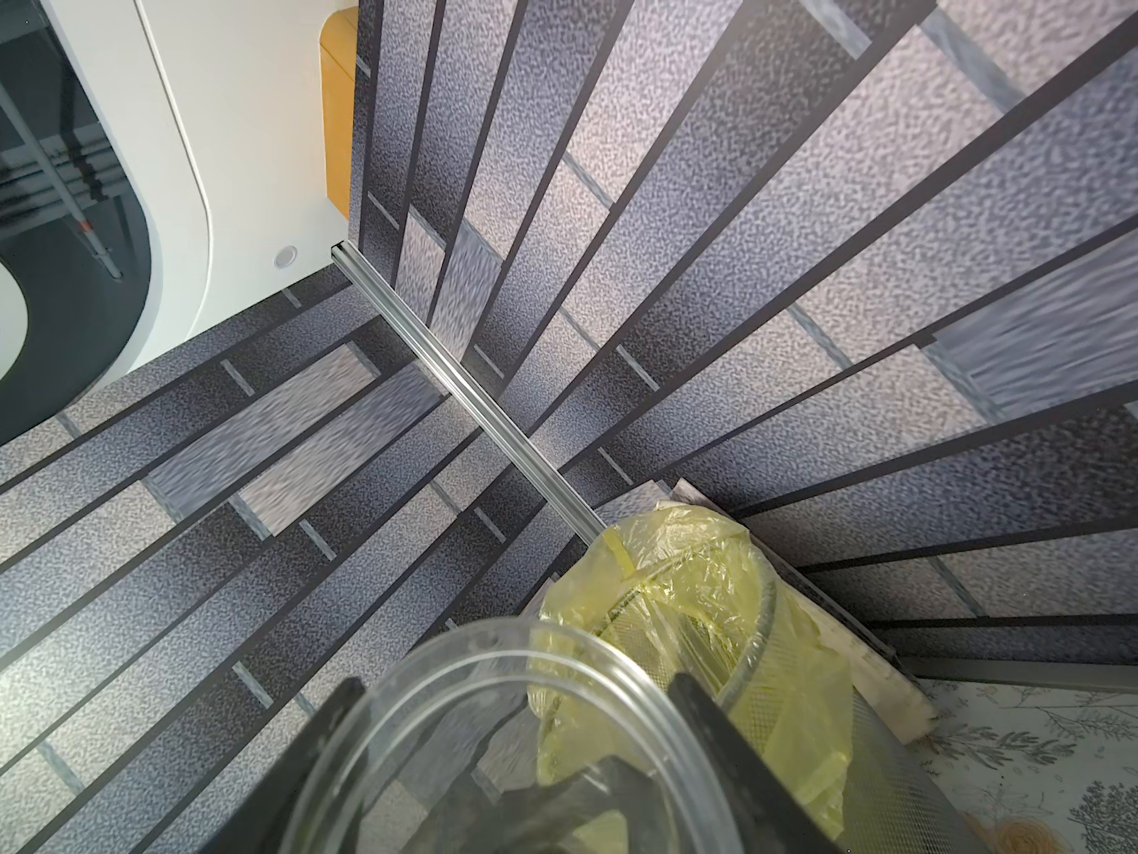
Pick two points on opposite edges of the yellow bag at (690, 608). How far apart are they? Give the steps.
True span ≈ 24.7 cm
Edge pixels: (599, 539), (851, 731)
Apparent span = √((851 − 599)² + (731 − 539)²) = 317 px
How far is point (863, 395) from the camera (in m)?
0.43
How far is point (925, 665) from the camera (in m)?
0.53
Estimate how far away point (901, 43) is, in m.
0.29
